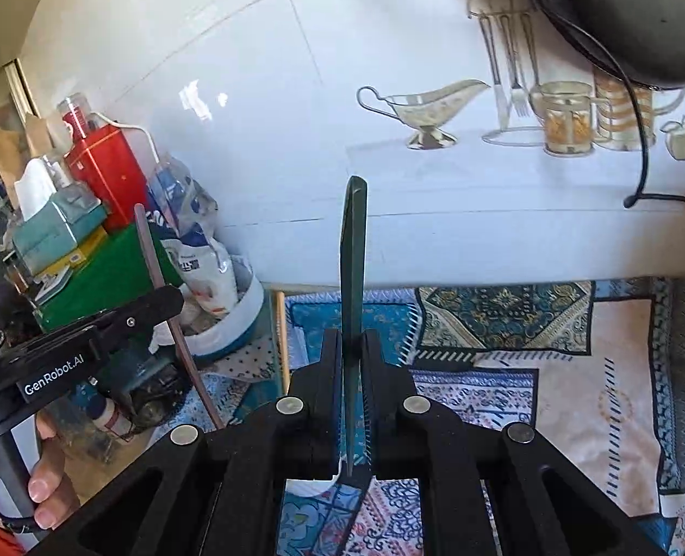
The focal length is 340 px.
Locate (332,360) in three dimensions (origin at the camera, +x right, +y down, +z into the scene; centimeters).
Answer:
(-0.3, 2.6, 10.4)

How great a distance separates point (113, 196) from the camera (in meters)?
0.49

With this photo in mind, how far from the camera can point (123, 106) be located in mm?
437

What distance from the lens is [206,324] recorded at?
0.52 m

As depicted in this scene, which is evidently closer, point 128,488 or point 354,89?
point 128,488

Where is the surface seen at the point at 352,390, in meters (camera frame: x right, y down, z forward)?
(0.004, 0.046, 0.131)

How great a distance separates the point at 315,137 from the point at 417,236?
0.17 metres

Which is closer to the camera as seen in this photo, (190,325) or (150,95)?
(150,95)

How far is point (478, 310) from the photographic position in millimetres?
429

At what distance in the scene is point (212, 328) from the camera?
45.8 cm

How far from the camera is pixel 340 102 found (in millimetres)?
322

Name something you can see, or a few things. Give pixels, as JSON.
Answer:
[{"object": "flat dark green utensil", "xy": [353, 246]}]

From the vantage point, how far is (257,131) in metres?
0.39

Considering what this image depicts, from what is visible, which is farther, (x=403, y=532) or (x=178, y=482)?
(x=403, y=532)

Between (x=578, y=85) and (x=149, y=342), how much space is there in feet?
2.30

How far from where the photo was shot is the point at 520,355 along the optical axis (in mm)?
372

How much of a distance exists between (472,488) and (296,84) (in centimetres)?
37.8

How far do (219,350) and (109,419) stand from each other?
243mm
